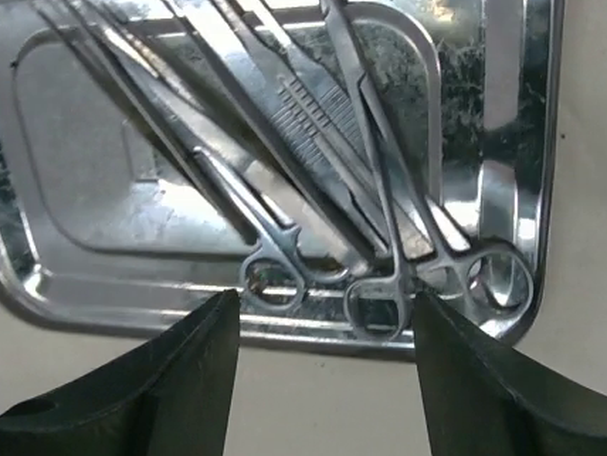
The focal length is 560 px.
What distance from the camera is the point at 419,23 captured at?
7.02 inches

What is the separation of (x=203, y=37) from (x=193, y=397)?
14.1 cm

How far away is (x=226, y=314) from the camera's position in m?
0.13

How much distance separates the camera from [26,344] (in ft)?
0.95

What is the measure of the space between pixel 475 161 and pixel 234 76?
9.0cm

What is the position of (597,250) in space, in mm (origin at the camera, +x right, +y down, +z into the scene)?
(102, 8, 188)

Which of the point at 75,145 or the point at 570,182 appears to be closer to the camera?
the point at 570,182

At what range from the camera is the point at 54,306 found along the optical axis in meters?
0.27

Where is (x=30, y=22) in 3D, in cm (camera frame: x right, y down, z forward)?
(-10.5, -7.9, 22.0)

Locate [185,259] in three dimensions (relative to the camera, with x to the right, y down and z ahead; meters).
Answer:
(-0.050, 0.013, 0.240)

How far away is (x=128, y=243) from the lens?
0.25 metres

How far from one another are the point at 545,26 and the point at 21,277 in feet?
0.82

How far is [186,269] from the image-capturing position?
24.2cm

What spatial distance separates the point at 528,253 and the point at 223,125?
4.74 inches

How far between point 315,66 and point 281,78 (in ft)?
0.04

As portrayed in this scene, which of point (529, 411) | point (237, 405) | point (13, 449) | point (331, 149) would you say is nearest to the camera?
point (13, 449)

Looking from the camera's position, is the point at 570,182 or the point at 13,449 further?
the point at 570,182

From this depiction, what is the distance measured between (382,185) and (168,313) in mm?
117

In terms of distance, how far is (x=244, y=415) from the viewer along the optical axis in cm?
26.5

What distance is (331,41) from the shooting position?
0.620 ft

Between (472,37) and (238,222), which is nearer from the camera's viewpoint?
(472,37)

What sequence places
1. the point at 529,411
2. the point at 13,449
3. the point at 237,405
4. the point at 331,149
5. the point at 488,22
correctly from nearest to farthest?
the point at 13,449 < the point at 529,411 < the point at 488,22 < the point at 331,149 < the point at 237,405

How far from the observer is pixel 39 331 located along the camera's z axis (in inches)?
11.19
